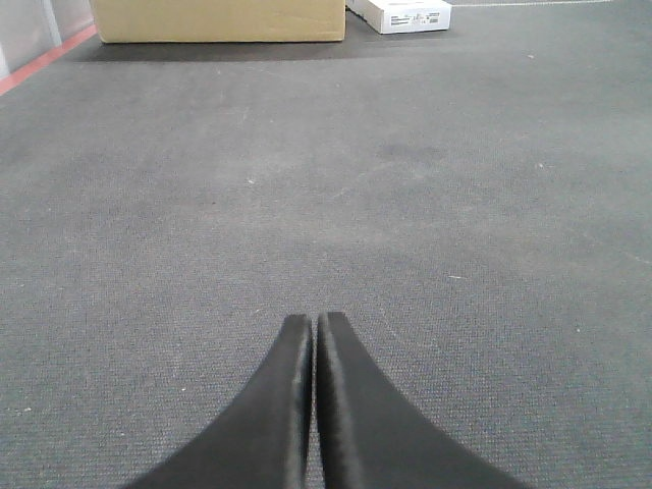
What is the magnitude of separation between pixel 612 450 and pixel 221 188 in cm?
35.3

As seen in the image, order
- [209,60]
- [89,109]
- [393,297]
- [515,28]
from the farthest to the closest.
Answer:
[515,28]
[209,60]
[89,109]
[393,297]

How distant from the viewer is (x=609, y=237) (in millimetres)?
390

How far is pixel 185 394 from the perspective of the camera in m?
0.277

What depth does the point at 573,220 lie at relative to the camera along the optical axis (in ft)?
1.355

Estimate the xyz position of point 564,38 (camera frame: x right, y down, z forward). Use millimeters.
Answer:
(460, -338, 932)

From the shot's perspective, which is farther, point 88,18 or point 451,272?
point 88,18

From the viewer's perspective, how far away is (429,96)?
2.223 ft

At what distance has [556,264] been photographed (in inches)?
14.36

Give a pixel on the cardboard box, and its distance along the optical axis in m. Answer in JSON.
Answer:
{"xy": [219, 18], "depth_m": 0.926}

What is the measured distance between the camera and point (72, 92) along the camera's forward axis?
0.723 meters

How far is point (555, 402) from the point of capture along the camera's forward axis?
0.268m

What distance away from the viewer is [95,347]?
30.7 centimetres

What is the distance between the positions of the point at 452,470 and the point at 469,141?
0.527m

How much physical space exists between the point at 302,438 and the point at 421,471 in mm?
17

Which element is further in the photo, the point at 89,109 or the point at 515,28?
the point at 515,28

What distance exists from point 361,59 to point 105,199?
0.532 m

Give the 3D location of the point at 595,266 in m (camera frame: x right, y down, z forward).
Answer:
(0.201, 0.032, 0.362)
